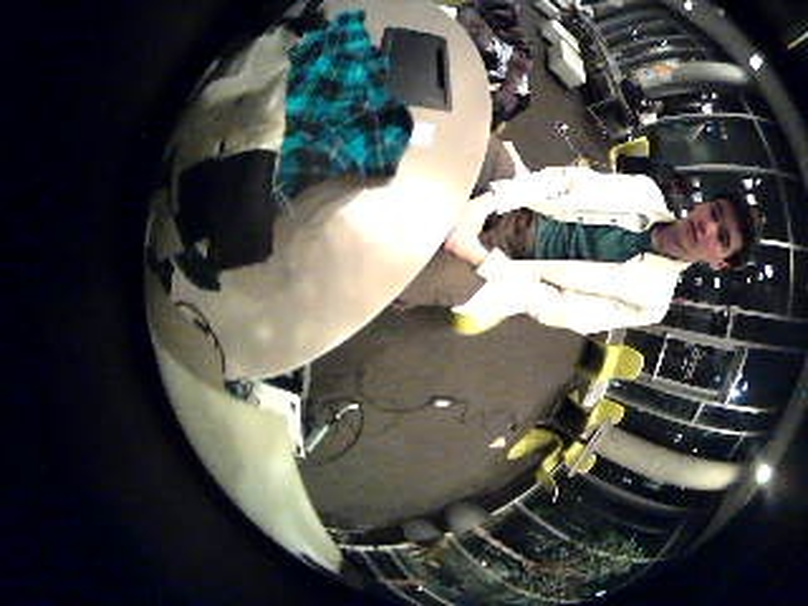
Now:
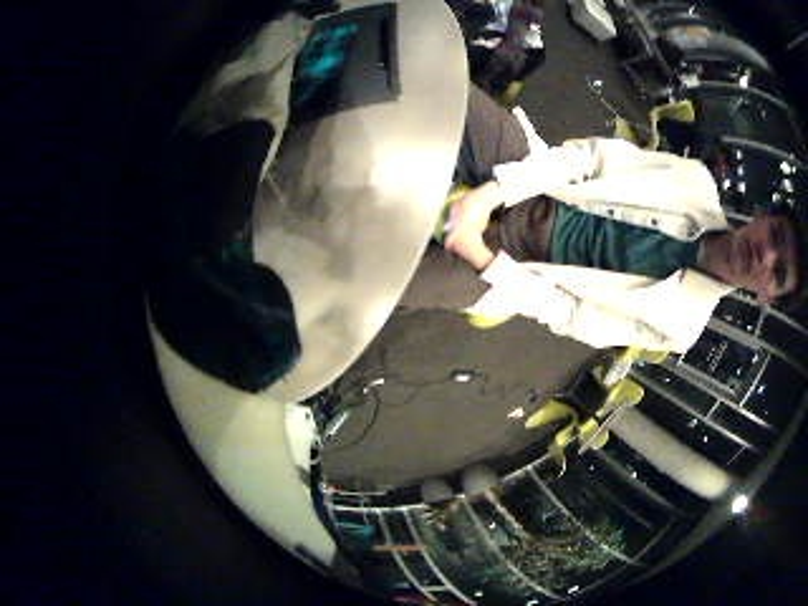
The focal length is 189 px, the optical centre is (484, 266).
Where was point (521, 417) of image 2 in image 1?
[503, 448]
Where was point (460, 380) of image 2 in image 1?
[440, 406]
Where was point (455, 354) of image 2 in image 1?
[434, 378]
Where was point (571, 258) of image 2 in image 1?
[551, 256]
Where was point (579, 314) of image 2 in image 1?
[562, 300]
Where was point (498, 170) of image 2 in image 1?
[494, 183]
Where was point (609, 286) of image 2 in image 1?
[584, 272]
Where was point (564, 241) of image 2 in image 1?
[544, 243]
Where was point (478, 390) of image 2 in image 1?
[458, 417]
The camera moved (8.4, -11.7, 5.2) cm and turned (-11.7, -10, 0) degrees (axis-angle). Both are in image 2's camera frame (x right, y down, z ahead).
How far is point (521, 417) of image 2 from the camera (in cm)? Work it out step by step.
Match in image 1: (503, 448)
Lens distortion: too large to triangulate
Depth ≈ 181.5 cm
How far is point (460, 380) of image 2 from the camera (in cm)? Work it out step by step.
Match in image 1: (440, 406)
Lens distortion: too large to triangulate
Depth ≈ 122.2 cm
